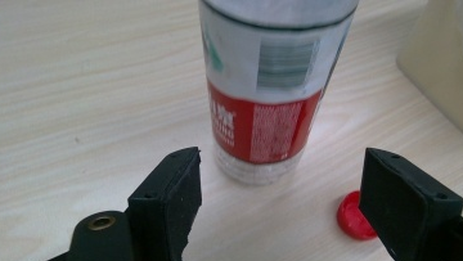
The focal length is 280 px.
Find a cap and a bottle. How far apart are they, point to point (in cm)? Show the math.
Cap: at (353, 217), depth ≈ 19.2 cm
Bottle: at (269, 97), depth ≈ 12.0 cm
Difference in the image plane ≈ 9.1 cm
Depth difference = 19.2 - 12.0 = 7.2 cm
Total distance = √(difference in the image plane² + depth difference²) = √(9.1² + 7.2²) = 11.6 cm
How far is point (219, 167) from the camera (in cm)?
20.5
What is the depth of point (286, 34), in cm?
9.5
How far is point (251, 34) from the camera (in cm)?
9.6
